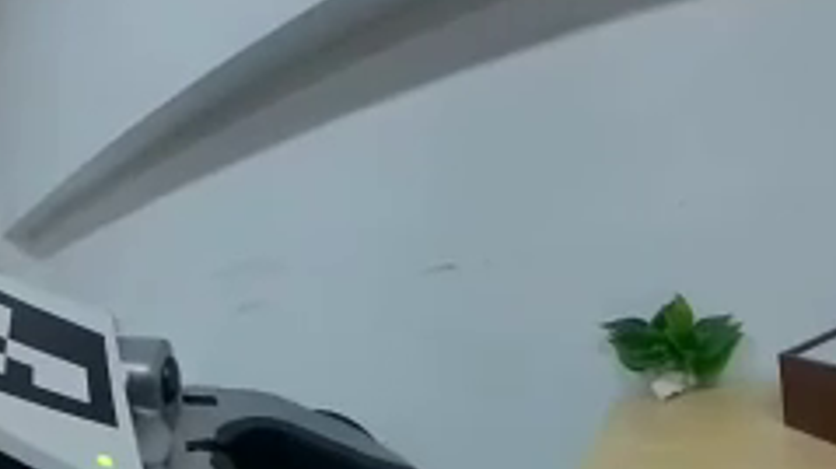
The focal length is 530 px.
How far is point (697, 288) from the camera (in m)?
0.800
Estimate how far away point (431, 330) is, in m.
1.058
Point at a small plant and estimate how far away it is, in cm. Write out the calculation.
Position in the image: (683, 355)
Opposite edges: (624, 365), (737, 325)
Size in pixels = sqrt((737 - 624)^2 + (365 - 325)^2) = 120 px
Actual size ≈ 18.7 cm
Depth = focal length * actual size / size in pixels = 530 * 18.7 / 120 = 82.6 cm
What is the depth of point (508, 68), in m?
0.880
